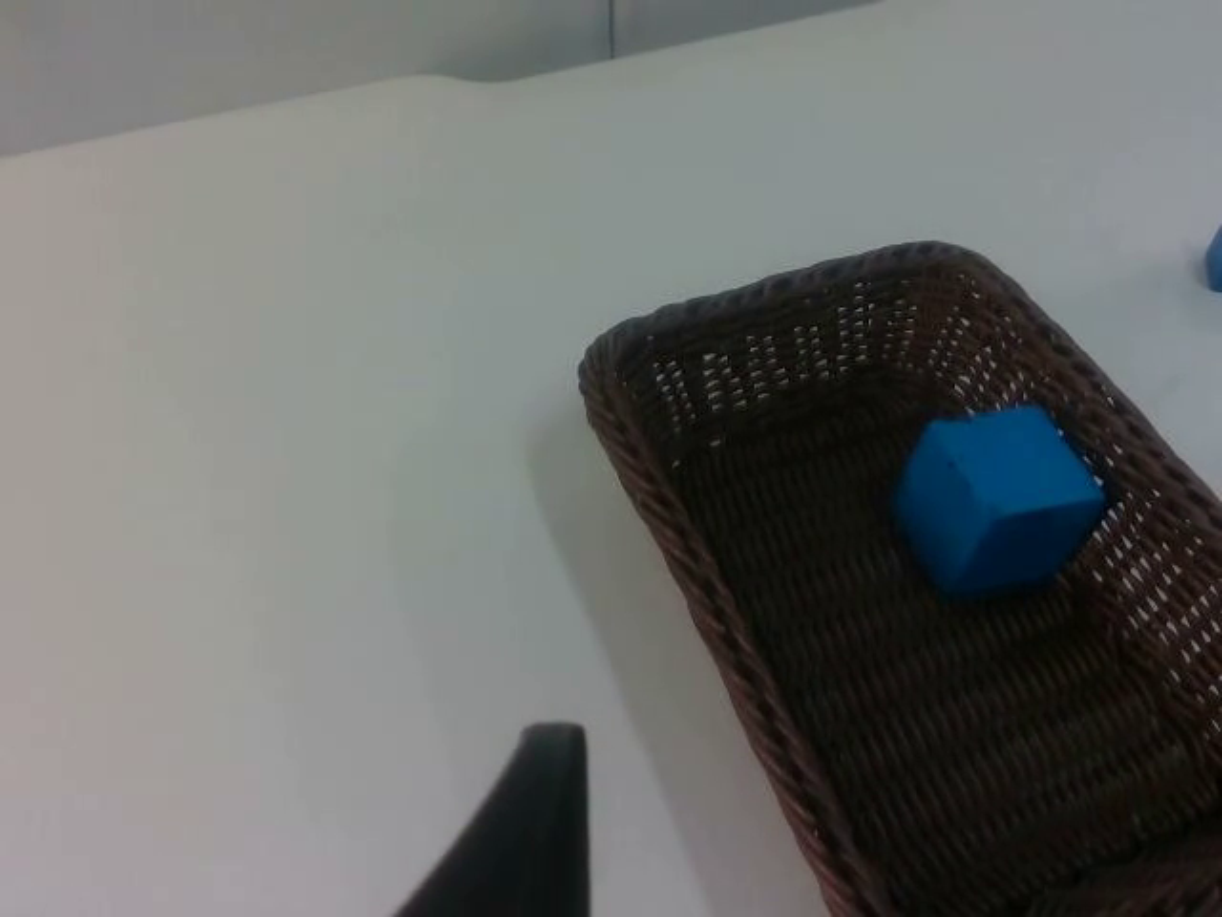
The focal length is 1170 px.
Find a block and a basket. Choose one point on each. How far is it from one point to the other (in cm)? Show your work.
Block: at (997, 497), depth ≈ 43.1 cm
Basket: at (659, 518), depth ≈ 42.4 cm
Difference across the image ≈ 12.4 cm
Depth difference = 43.1 − 42.4 = 0.7 cm
Straight-line distance = √(difference across the image² + depth difference²) = √(12.4² + 0.7²) = 12.4 cm
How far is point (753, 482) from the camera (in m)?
0.509
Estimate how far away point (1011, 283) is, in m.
0.503
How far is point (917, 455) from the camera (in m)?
0.463
